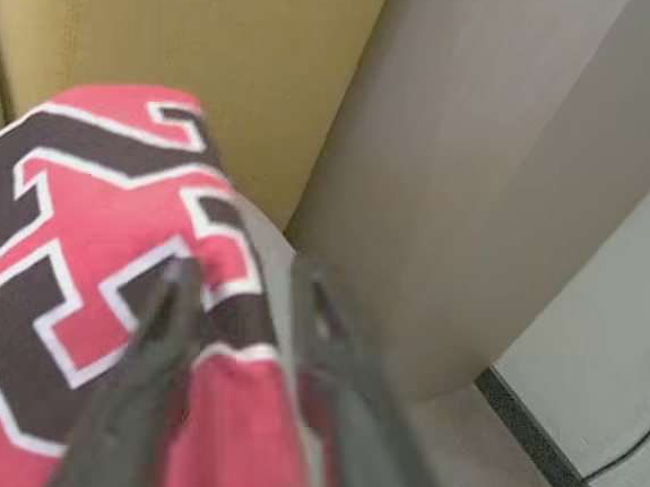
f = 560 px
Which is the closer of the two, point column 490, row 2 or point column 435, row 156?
Point column 490, row 2, I think.
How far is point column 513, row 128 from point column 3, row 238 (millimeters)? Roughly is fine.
Somewhere around 415 mm.
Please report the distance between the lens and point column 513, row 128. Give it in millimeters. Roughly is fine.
Around 456 mm.
